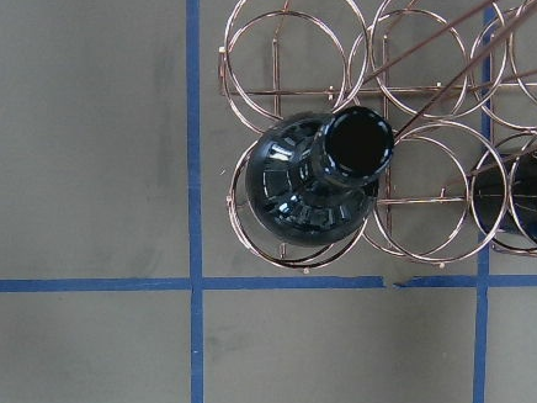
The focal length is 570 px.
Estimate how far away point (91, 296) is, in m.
0.454
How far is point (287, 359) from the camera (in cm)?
46.8
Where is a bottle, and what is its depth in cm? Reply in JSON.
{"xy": [318, 163], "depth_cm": 21.8}
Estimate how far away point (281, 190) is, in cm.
28.1
